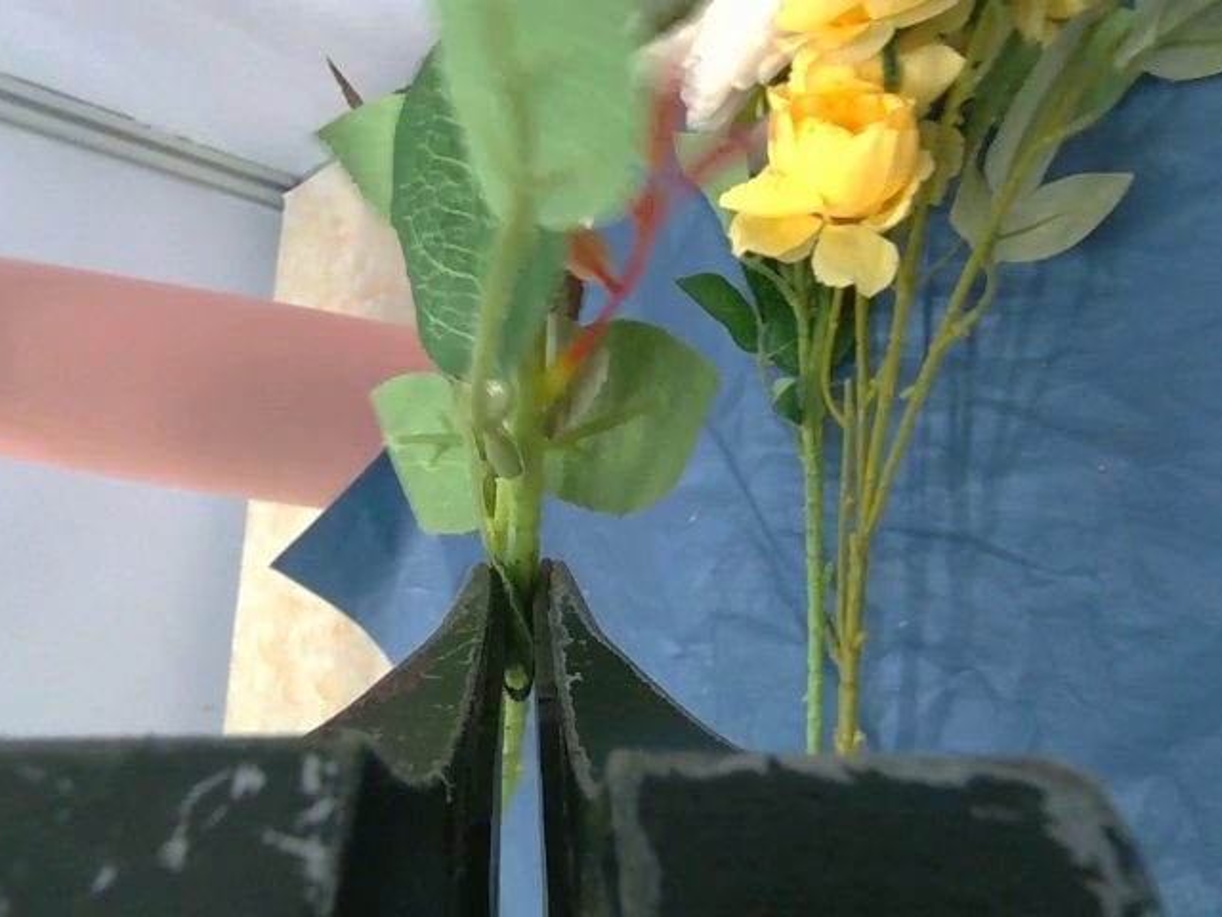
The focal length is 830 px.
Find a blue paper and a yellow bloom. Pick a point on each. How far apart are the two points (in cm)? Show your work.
Blue paper: at (1112, 587), depth ≈ 23.1 cm
Yellow bloom: at (820, 205), depth ≈ 24.6 cm
Offset in the image plane ≈ 13.7 cm
Depth offset = 24.6 − 23.1 = 1.5 cm
Total distance = √(offset in the image plane² + depth offset²) = √(13.7² + 1.5²) = 13.8 cm
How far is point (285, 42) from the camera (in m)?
0.583
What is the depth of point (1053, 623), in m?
0.242
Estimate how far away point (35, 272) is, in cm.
38.5
